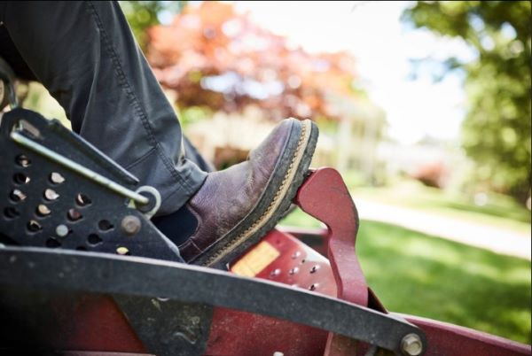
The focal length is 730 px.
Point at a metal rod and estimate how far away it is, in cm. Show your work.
Location: (78, 168)
Edge pixels: (11, 135), (147, 202)
Apparent size = sqrt((147 - 11)**2 + (202 - 135)**2) = 152 px
True size ~ 19.1 cm
Distance from the camera = focal length * true size / apparent size = 730 * 19.1 / 152 = 91.7 cm
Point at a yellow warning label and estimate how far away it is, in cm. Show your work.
Location: (255, 260)
Edge pixels: (235, 274), (274, 248)
Apparent size = sqrt((274 - 235)**2 + (274 - 248)**2) = 47 px
True size ~ 8.9 cm
Distance from the camera = focal length * true size / apparent size = 730 * 8.9 / 47 = 138.2 cm
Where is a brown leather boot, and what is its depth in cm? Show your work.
Location: (248, 195)
Edge pixels: (190, 262), (314, 124)
Apparent size = sqrt((314 - 190)**2 + (262 - 124)**2) = 186 px
True size ~ 27.8 cm
Distance from the camera = focal length * true size / apparent size = 730 * 27.8 / 186 = 109.1 cm
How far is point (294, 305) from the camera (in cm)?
94.1
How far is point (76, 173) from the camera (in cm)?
92.5
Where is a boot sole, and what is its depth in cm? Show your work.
Location: (269, 198)
Edge pixels: (217, 267), (316, 127)
Apparent size = sqrt((316 - 217)**2 + (267 - 127)**2) = 171 px
True size ~ 25.2 cm
Distance from the camera = focal length * true size / apparent size = 730 * 25.2 / 171 = 107.6 cm
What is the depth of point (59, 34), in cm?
98.7
